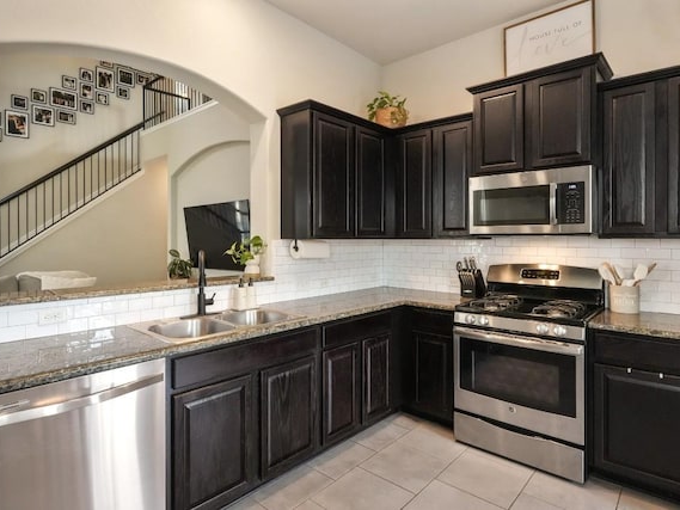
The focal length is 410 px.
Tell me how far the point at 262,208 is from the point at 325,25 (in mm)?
1694

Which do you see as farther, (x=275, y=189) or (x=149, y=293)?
(x=275, y=189)

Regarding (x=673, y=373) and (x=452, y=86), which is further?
(x=452, y=86)

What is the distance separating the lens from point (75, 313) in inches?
85.4

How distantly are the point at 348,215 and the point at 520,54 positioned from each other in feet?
6.24

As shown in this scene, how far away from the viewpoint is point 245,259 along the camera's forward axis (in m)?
3.00

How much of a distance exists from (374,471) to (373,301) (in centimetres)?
116

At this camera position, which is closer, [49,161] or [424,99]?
[424,99]

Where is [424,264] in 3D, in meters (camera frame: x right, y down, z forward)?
(0.81, 0.09, 3.92)

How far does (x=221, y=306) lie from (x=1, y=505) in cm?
153

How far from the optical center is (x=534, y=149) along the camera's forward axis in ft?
9.19

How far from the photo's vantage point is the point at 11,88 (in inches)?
215

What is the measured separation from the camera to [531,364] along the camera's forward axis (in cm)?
261

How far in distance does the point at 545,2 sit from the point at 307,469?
3765mm

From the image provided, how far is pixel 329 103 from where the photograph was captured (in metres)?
3.70

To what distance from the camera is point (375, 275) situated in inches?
164

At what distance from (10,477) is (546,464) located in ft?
8.95

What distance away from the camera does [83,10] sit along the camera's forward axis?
7.21ft

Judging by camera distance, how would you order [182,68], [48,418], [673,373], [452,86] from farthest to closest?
[452,86], [182,68], [673,373], [48,418]

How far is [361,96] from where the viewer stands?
4.05 m

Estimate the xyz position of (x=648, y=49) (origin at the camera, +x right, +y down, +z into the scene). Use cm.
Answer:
(210, -140, 282)

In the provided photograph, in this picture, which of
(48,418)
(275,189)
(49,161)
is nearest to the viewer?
(48,418)

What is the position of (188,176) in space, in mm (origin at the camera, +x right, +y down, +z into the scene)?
(-2069, -1074, 5577)
